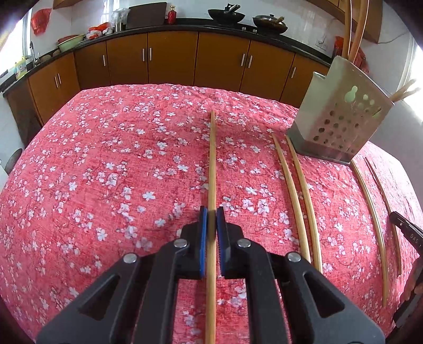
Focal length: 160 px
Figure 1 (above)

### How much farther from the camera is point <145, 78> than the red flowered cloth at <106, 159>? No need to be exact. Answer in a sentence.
The depth offset of point <145, 78> relative to the red flowered cloth at <106, 159> is 948 mm.

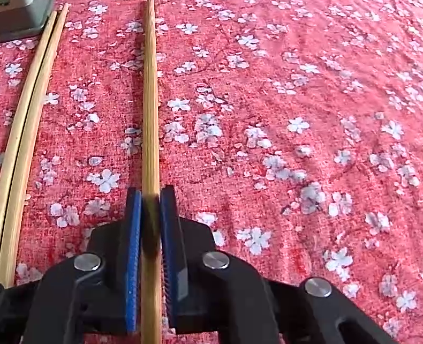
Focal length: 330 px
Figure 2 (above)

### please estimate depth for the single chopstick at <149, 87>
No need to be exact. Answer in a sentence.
The single chopstick at <149, 87> is at a depth of 160 mm.

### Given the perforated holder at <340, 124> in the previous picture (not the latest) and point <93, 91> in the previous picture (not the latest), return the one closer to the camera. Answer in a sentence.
Of the perforated holder at <340, 124> in the previous picture (not the latest) and point <93, 91> in the previous picture (not the latest), nearest the camera position is the perforated holder at <340, 124> in the previous picture (not the latest).

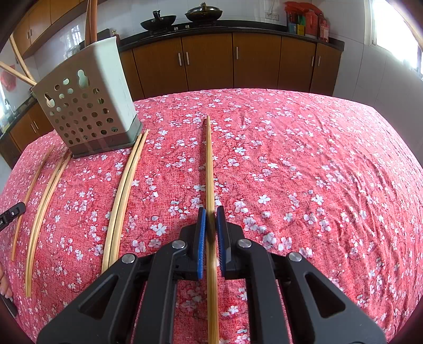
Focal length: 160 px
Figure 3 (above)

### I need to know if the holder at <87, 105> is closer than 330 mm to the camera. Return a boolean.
True

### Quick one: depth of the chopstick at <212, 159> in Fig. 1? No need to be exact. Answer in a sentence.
Relative to the camera, the chopstick at <212, 159> in Fig. 1 sits at a depth of 169 mm.

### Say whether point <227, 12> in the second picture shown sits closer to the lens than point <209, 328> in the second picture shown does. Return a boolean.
False

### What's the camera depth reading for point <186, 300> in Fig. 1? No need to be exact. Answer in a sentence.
In camera coordinates, point <186, 300> in Fig. 1 has a depth of 86 mm.

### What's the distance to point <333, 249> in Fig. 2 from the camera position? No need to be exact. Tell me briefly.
Point <333, 249> in Fig. 2 is at a depth of 127 mm.

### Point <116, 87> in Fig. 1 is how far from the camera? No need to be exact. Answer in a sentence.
Seen from the camera, point <116, 87> in Fig. 1 lies at a depth of 267 mm.

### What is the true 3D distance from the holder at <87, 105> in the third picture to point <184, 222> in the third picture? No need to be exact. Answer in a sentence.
The holder at <87, 105> in the third picture and point <184, 222> in the third picture sit about 174 mm from each other.

